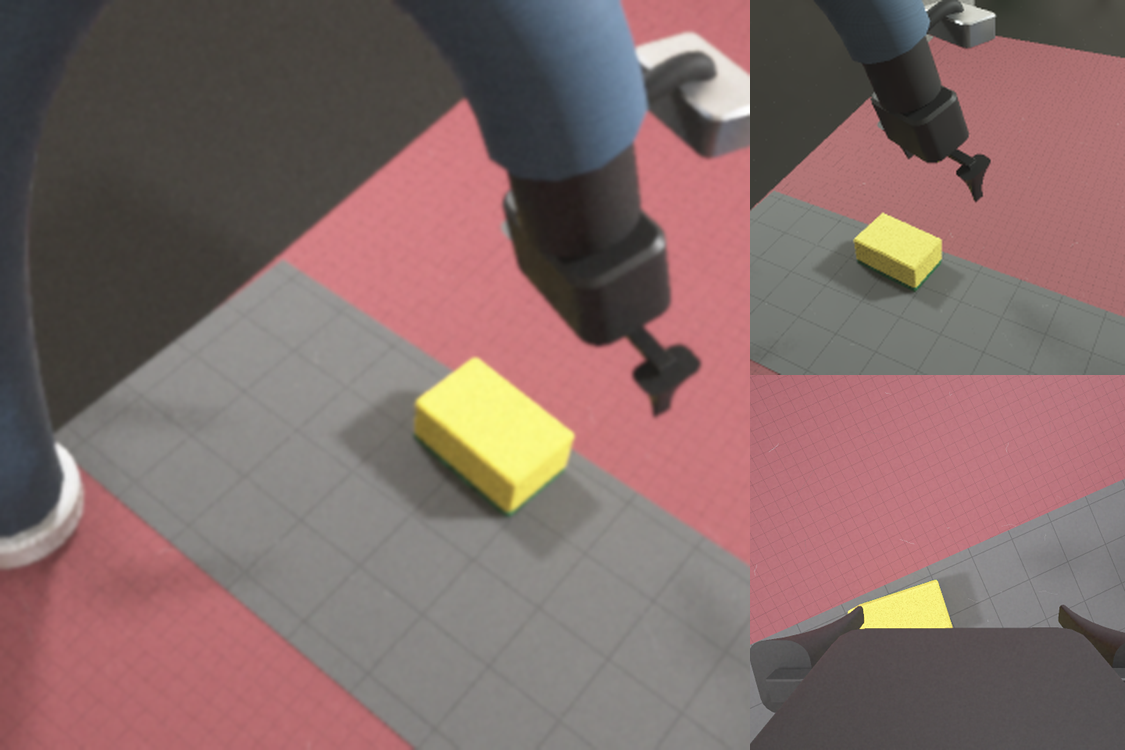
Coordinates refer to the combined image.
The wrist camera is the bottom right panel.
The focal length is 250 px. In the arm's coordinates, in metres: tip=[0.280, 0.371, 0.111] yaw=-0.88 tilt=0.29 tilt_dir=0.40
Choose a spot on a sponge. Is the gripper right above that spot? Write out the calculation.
Sponge: at (908, 609)
Spot straight below the gripper: (949, 587)
Offset right in the image ≈ -0.040 m
Offset up in the image ≈ -0.016 m
Image right, in the arm's axes = (cos(yaw), sin(yaw)) = (cos(-0.88), sin(-0.88)) = (0.637, -0.771)
Image up, in the arm's axes = (-sin(yaw), cos(yaw)) = (0.771, 0.637)
Move = offset right × image right + offset up × image up = -0.040 × (0.637, -0.771) + (-0.016) × (0.771, 0.637) = (-0.038, 0.021) m
Target = tip + move = (0.280, 0.371) + (-0.038, 0.021) = (0.242, 0.392) m
Distance to move = √((-0.038)² + 0.021²) = 0.043 m
Lined up (within 0.02 m)? 0.043 ≥ 0.02, so no
